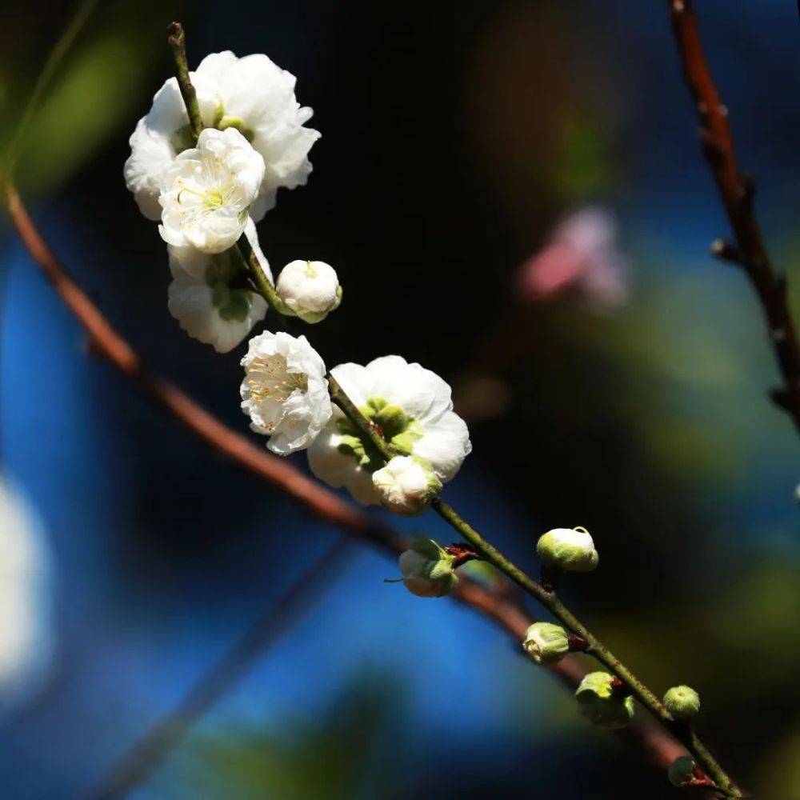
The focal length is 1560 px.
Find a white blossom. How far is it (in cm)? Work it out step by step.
Location: (222, 109)
Edge pixels: (131, 149), (310, 109)
Size in the image = √((310 − 131)² + (149 − 109)²) = 183 px
Physical size ≈ 3.8 cm
Distance = focal length × physical size ÷ size in the image = 1560 × 3.8 ÷ 183 = 32.4 cm
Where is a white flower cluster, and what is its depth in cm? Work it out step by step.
Location: (304, 289)
Edge pixels: (166, 81), (403, 513)
Size in the image = √((403 − 166)² + (513 − 81)²) = 493 px
Physical size ≈ 9.9 cm
Distance = focal length × physical size ÷ size in the image = 1560 × 9.9 ÷ 493 = 31.3 cm
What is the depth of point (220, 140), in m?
0.305
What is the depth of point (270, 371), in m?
0.309
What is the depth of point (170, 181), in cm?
31.0
